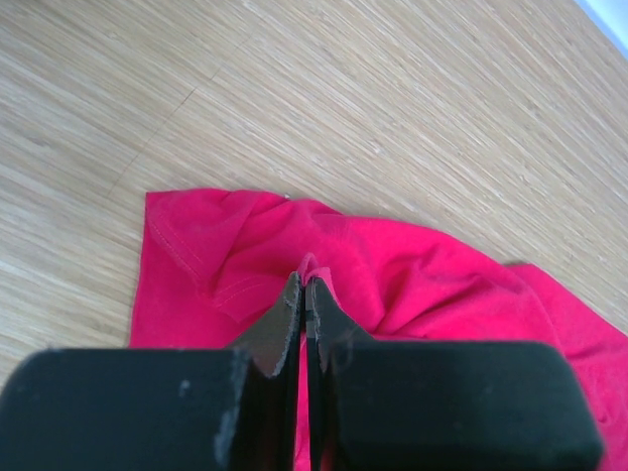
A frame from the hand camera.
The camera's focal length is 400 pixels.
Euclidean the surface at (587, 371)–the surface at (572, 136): 11 in
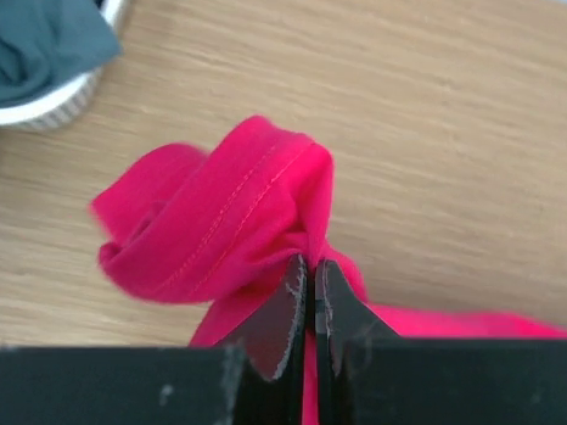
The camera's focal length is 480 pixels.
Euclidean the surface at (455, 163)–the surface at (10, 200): 17 in
